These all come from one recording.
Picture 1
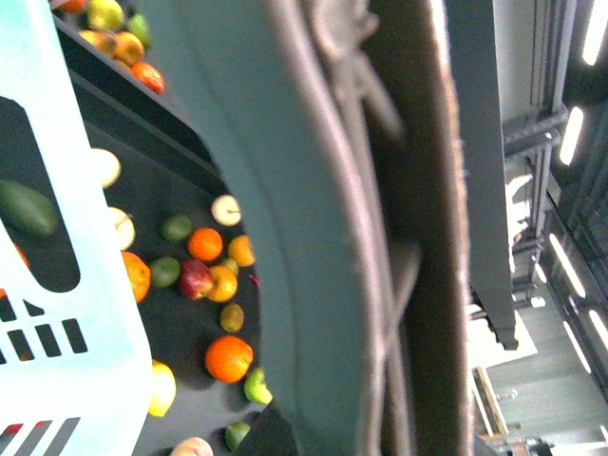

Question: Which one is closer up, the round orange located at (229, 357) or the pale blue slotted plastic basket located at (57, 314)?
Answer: pale blue slotted plastic basket

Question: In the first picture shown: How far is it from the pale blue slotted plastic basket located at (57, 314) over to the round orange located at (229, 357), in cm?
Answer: 58.3

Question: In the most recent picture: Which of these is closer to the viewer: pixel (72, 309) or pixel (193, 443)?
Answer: pixel (72, 309)

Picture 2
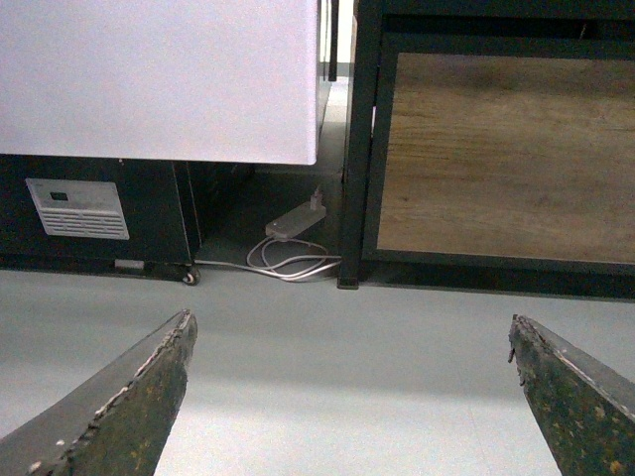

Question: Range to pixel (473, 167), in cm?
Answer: 81.2

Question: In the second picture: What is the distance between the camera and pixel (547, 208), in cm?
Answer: 84.4

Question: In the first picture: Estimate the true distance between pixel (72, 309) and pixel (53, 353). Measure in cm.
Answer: 3.5

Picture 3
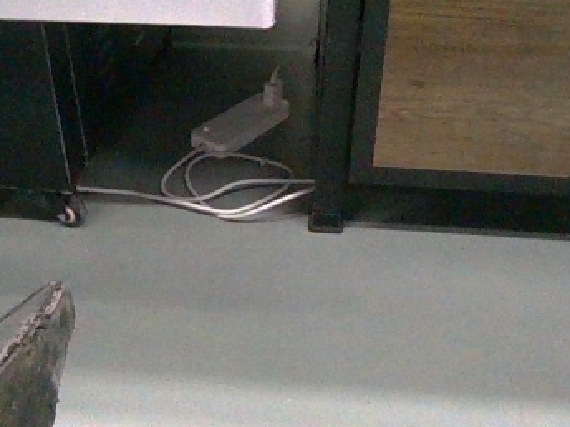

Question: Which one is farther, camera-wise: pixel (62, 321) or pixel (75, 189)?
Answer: pixel (75, 189)

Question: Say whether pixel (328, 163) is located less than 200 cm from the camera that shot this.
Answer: Yes

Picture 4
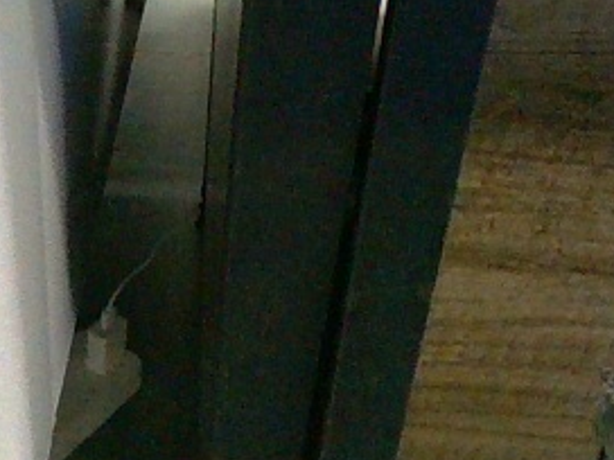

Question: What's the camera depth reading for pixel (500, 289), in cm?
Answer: 33.4

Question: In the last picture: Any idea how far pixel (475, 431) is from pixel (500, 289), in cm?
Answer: 7.2

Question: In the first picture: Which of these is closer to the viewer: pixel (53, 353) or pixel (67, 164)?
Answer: pixel (67, 164)

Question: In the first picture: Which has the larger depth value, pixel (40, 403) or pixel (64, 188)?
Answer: pixel (40, 403)

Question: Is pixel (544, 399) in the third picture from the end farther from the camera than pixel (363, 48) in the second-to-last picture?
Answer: No

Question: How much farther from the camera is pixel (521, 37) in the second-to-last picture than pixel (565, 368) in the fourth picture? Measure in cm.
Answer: 47.6

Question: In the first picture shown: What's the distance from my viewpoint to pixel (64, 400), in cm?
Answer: 22.4

